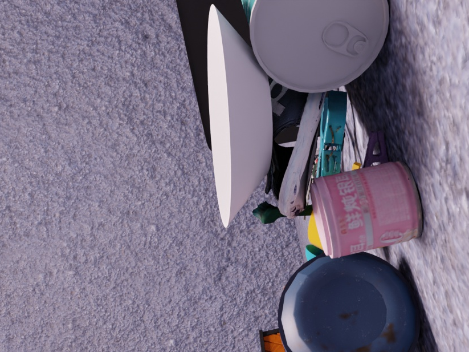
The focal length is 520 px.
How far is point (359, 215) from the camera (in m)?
0.389
